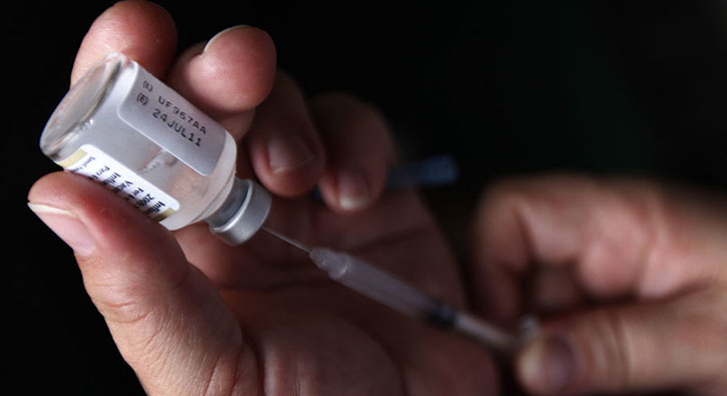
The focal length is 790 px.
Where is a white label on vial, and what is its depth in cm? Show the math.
Pixel: (121, 181)
Opposite edges: (73, 153), (173, 212)
Size in the image = sqrt((173 - 73)**2 + (212 - 153)**2) = 116 px
Real size ~ 2.3 cm
Distance from the camera = focal length * real size / size in the image = 790 * 2.3 / 116 = 15.7 cm
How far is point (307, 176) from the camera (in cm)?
20.0
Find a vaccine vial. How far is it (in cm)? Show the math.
Pixel: (152, 151)
Opposite edges: (66, 95), (263, 222)
Size in the image = sqrt((263 - 66)**2 + (222 - 95)**2) = 234 px
Real size ~ 4.6 cm
Distance from the camera = focal length * real size / size in the image = 790 * 4.6 / 234 = 15.5 cm
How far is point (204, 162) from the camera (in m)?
0.161
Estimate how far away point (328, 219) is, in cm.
23.3
